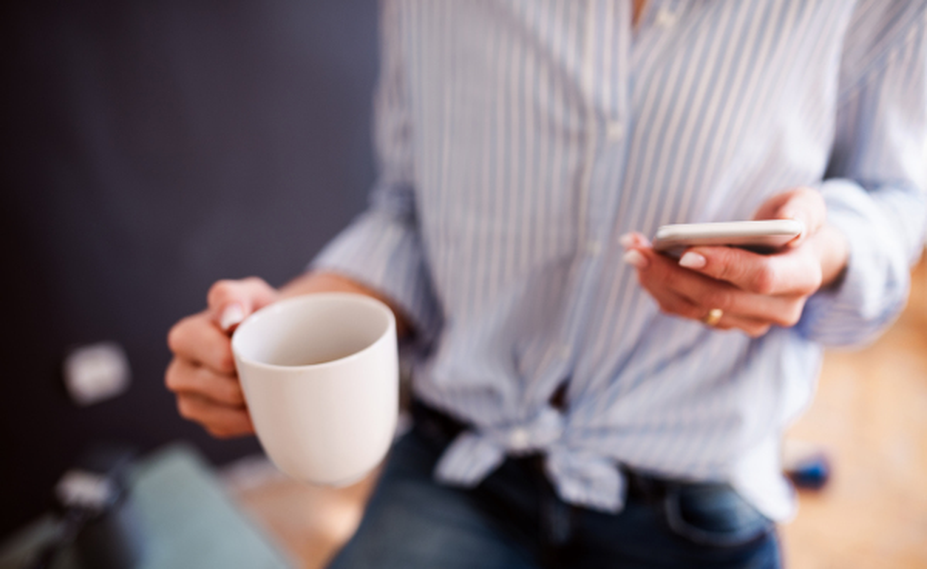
I want to know how far the smartphone near column 728, row 235 is from the camera. [millimeters] A rough figure will do. Answer in JSON.
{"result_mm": 447}
Need the closer of point column 864, row 246 and point column 339, row 401 to the camera. Answer in JSON.
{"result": "point column 339, row 401"}
How far into the scene is point column 346, row 430, counting from the camera, in millimeters? A rough figure will do. Answer in JSON.
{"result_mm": 505}
How far is point column 864, row 246 from the smartphone near column 728, row 235, in millimeters? A rough figure will do. Answer in JSON.
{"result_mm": 271}
